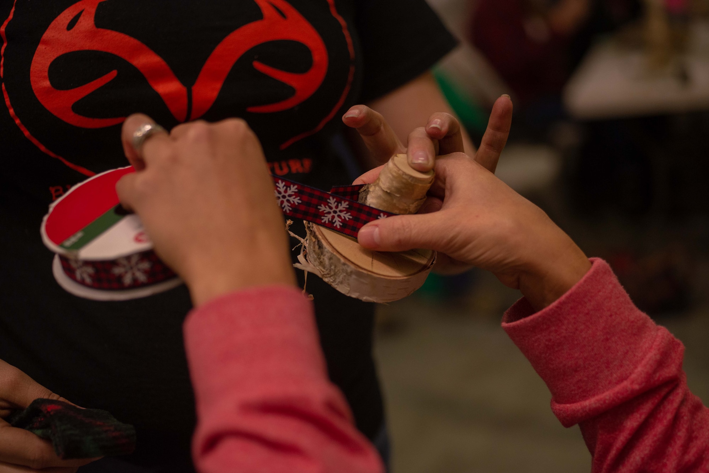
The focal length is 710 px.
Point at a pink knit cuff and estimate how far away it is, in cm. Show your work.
Location: (582, 336)
Opposite edges: (523, 352), (649, 319)
Apparent span = √((649 − 523)² + (352 − 319)²) = 130 px
Physical span ≈ 8.4 cm
Distance = focal length × physical span ÷ apparent span = 710 × 8.4 ÷ 130 = 45.9 cm
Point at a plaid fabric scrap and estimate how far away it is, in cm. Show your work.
Location: (75, 430)
Opposite edges: (11, 414), (134, 444)
Apparent span = √((134 − 11)² + (444 − 414)²) = 127 px
Physical span ≈ 8.0 cm
Distance = focal length × physical span ÷ apparent span = 710 × 8.0 ÷ 127 = 44.7 cm
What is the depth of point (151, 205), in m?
0.37
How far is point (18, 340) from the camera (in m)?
0.49
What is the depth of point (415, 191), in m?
0.48
